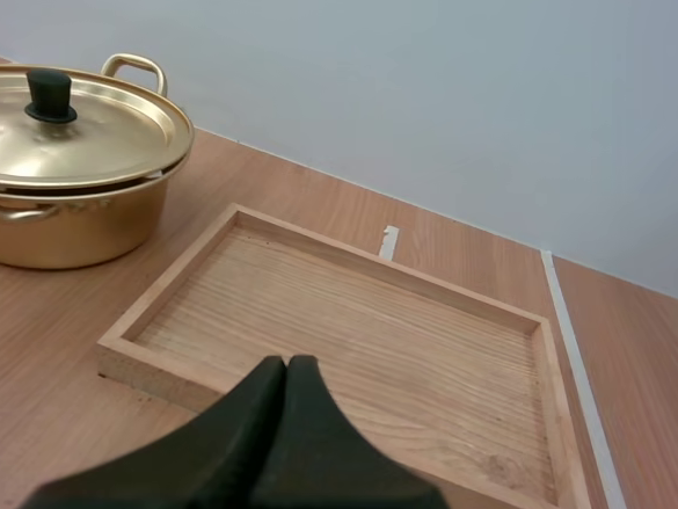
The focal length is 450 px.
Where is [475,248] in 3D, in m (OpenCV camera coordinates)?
(0.135, -0.006, 0.443)

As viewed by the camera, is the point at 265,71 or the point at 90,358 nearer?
the point at 90,358

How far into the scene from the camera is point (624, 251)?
17.99 inches

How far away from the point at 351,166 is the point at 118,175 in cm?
26.9

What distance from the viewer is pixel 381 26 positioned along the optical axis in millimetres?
394

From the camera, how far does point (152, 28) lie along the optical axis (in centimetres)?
44.2

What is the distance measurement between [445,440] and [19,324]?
0.247 m

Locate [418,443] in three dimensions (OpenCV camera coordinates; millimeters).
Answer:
(44, 104, 246)

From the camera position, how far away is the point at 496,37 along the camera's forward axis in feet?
1.245

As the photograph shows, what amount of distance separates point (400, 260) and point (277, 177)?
0.502ft

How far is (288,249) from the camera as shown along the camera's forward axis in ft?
1.142

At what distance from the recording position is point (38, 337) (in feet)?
0.801

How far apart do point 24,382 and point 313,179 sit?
1.028 feet

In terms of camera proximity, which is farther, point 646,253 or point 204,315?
point 646,253

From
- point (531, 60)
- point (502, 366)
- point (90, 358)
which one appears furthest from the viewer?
point (531, 60)

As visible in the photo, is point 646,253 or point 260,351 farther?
point 646,253

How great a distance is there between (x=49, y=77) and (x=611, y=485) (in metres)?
0.417

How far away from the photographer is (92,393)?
228 millimetres

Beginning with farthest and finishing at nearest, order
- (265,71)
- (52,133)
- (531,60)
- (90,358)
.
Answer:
(265,71), (531,60), (52,133), (90,358)

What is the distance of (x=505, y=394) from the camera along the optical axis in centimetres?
29.0

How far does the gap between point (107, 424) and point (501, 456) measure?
0.690 ft

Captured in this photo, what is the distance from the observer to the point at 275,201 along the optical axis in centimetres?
41.7

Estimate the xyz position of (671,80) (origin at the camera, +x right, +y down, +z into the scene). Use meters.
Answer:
(0.275, -0.144, 0.367)
